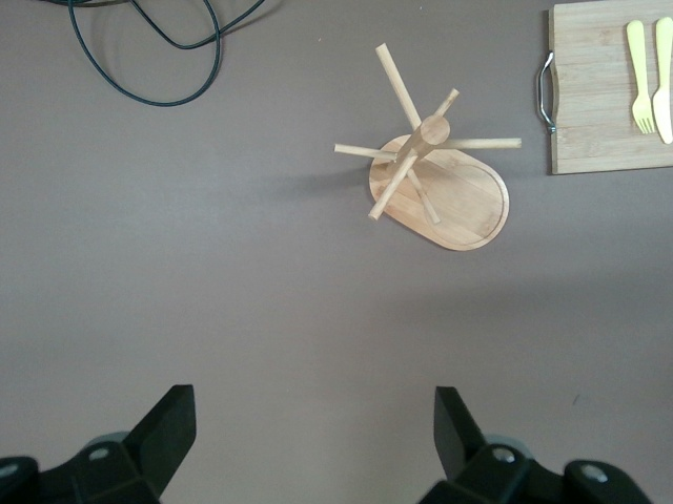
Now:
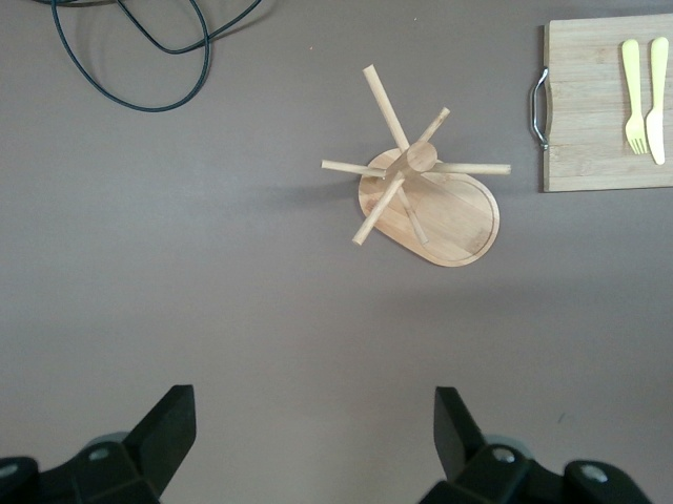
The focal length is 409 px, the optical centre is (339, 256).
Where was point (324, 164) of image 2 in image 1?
[337, 147]
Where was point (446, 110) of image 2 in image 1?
[455, 92]
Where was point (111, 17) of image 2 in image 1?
[125, 15]
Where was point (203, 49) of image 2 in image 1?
[214, 44]
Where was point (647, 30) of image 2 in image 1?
[651, 11]
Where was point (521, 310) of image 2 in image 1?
[532, 292]
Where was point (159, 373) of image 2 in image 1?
[177, 362]
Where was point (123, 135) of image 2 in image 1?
[138, 130]
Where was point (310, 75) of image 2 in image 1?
[319, 66]
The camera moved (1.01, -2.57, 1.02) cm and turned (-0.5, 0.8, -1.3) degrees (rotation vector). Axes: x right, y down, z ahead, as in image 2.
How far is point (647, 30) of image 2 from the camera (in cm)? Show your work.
Same point in image 1: (651, 11)
Lens distortion: small
Corrected for the turn = (651, 11) rotated by (0.5, -0.8, 1.3) degrees = (649, 16)
Shift in y = 16 − 30 = -14 px
Pixels from centre = 16 − 256 = -240 px
Depth = (focal length × move down − pixels from centre × move ahead) / shift = (409 × (-2.57) − (-240) × 1.02) / (-14) = (-1051.13 − (-244.8)) / (-14) = -806.33 / (-14) = 57.6 cm
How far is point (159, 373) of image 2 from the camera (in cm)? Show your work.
Same point in image 1: (177, 362)
Lens distortion: small
Corrected for the turn = (177, 362) rotated by (0.5, -0.8, 1.3) degrees = (168, 355)
Shift in y = 355 − 373 = -18 px
Pixels from centre = 355 − 256 = 99 px
Depth = (focal length × move down − pixels from centre × move ahead) / shift = (409 × (-2.57) − 99 × 1.02) / (-18) = (-1051.13 − 100.98) / (-18) = -1152.11 / (-18) = 64.0 cm
